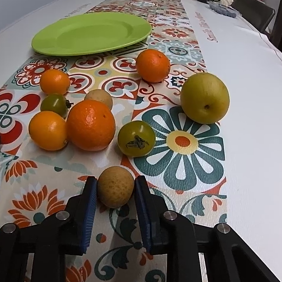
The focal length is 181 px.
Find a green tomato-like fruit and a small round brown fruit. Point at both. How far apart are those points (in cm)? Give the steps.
Green tomato-like fruit: pixel (136, 138), depth ≈ 13.0 cm
Small round brown fruit: pixel (115, 189), depth ≈ 10.7 cm
Difference across the image ≈ 3.4 cm
Depth difference = 13.0 - 10.7 = 2.3 cm
Straight-line distance = √(difference across the image² + depth difference²) = √(3.4² + 2.3²) = 4.1 cm
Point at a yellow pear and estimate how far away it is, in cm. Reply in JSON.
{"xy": [204, 98], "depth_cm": 13.6}
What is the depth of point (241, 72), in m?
0.229
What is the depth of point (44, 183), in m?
0.135
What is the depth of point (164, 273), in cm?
9.0
